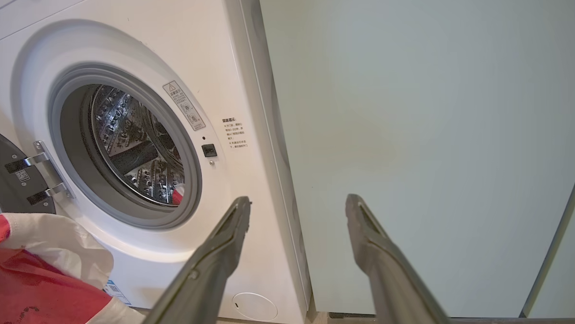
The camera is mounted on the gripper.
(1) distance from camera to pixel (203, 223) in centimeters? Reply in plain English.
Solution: That's 48.5 centimeters.
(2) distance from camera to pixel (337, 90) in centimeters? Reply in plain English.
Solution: That's 30.8 centimeters.
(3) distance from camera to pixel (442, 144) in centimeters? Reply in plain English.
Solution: That's 31.2 centimeters.
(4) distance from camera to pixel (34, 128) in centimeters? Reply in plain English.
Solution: That's 46.5 centimeters.
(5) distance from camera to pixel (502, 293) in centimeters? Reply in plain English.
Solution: That's 40.1 centimeters.
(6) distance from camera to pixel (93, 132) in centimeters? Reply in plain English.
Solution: That's 53.4 centimeters.
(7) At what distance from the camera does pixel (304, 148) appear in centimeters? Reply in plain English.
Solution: It's 35.1 centimeters away.
